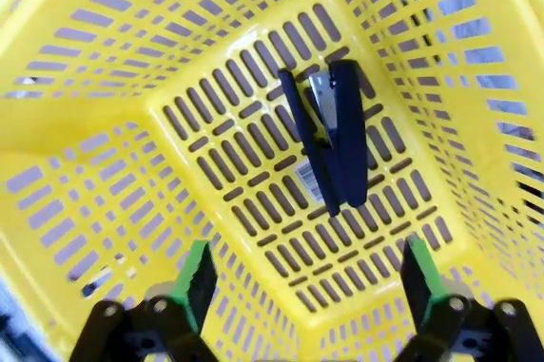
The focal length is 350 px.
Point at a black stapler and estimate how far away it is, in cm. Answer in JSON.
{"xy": [339, 160], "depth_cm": 25.9}
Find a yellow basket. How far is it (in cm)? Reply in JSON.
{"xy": [153, 20], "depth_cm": 16.3}
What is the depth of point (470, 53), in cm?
13.2
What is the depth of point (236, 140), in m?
0.285
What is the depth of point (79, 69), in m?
0.156
